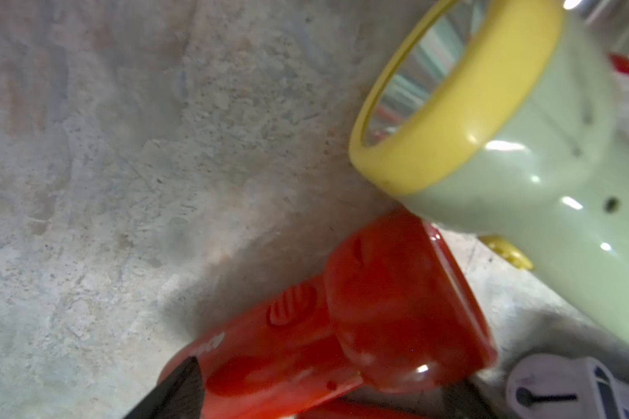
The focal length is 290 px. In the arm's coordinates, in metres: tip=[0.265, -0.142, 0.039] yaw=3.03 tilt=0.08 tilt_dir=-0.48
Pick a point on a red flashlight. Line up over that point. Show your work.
Red flashlight: at (340, 332)
Going straight down, the gripper lands at: (319, 366)
Gap right in the picture ≈ 0.006 m
Gap up in the picture ≈ 0.017 m
Picture right, in the arm's axes = (cos(yaw), sin(yaw)) = (cos(3.03), sin(3.03)) = (-0.994, 0.111)
Picture up, in the arm's axes = (-sin(yaw), cos(yaw)) = (-0.111, -0.994)
Move = gap right × picture right + gap up × picture up = 0.006 × (-0.994, 0.111) + 0.017 × (-0.111, -0.994) = (-0.008, -0.016) m
Target = tip + move = (0.265, -0.142) + (-0.008, -0.016) = (0.257, -0.158) m
Length of the move = √((-0.008)² + (-0.016)²) = 0.018 m
Lined up before moving (within 0.02 m)? 0.018 < 0.02, so yes
